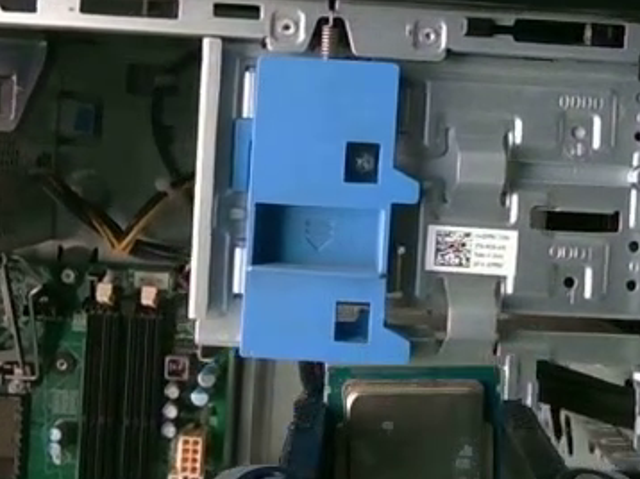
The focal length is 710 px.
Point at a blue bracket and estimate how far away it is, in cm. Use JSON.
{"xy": [322, 181], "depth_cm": 18.9}
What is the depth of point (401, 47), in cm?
19.3
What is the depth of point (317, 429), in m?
0.139
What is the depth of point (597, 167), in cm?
20.0
